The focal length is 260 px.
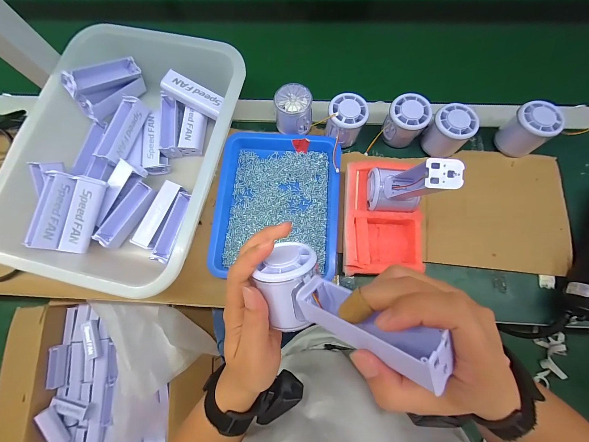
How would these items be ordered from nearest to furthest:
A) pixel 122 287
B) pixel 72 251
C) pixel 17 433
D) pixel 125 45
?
pixel 122 287 → pixel 72 251 → pixel 125 45 → pixel 17 433

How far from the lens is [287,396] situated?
27.4 cm

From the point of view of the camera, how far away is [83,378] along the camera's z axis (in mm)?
716

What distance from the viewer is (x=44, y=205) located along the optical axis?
334 mm

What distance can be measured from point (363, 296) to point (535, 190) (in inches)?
14.48

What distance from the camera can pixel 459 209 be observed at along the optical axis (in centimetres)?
36.6

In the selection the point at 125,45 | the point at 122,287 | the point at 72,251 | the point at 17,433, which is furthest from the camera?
the point at 17,433

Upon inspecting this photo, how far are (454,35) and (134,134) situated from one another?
66.3 centimetres

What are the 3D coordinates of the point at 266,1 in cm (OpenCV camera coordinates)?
(-7.9, -61.1, 72.1)

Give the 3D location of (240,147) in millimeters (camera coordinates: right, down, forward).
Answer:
(-85, -116, 411)

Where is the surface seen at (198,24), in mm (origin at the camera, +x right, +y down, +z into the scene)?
(-271, -551, 725)

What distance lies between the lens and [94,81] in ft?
1.19

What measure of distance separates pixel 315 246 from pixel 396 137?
0.660 feet

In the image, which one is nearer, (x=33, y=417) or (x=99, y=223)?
(x=99, y=223)

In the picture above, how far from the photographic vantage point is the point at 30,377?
0.67 metres

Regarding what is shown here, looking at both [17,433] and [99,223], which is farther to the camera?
[17,433]

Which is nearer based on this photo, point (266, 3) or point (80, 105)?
point (80, 105)

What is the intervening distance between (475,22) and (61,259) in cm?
81.7

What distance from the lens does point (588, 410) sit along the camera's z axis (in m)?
1.06

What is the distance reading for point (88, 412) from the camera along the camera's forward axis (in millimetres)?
683

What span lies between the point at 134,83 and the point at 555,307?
0.68m

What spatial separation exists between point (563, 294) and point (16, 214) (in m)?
0.70

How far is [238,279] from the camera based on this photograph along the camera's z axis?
20.3cm
